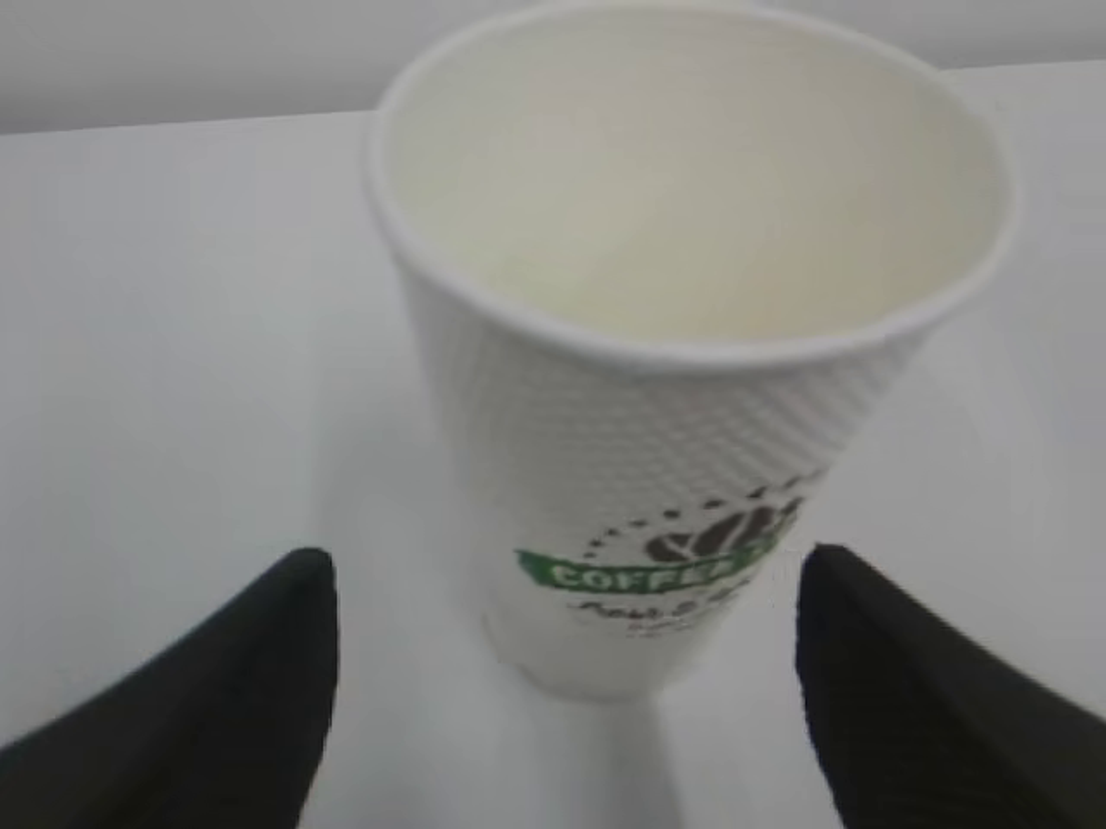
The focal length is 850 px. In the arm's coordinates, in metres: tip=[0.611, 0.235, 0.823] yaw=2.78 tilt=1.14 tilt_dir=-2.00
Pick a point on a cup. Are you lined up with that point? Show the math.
Cup: pixel (612, 389)
Spot straight below the gripper: (574, 619)
Offset right in the image ≈ -0.004 m
Offset up in the image ≈ 0.003 m
Image right, in the arm's axes = (cos(yaw), sin(yaw)) = (cos(2.78), sin(2.78)) = (-0.935, 0.354)
Image up, in the arm's axes = (-sin(yaw), cos(yaw)) = (-0.354, -0.935)
Move = offset right × image right + offset up × image up = -0.004 × (-0.935, 0.354) + 0.003 × (-0.354, -0.935) = (0.003, -0.004) m
Goal = tip + move = (0.611, 0.235) + (0.003, -0.004) = (0.614, 0.231) m
Distance to move = √(0.003² + (-0.004)²) = 0.005 m
Lined up (within 0.02 m)? 0.005 < 0.02, so yes
